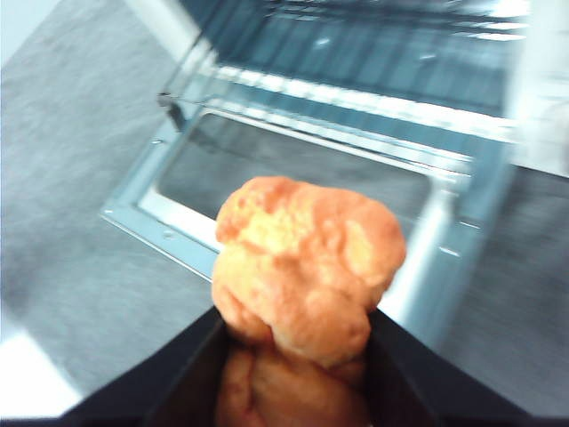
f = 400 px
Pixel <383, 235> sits 100 millimeters from the camera.
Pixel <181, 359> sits 84 millimeters from the camera.
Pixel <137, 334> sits 338 millimeters from the camera.
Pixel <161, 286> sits 350 millimeters from the camera.
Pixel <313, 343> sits 93 millimeters from the camera.
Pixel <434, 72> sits 317 millimeters from the camera.
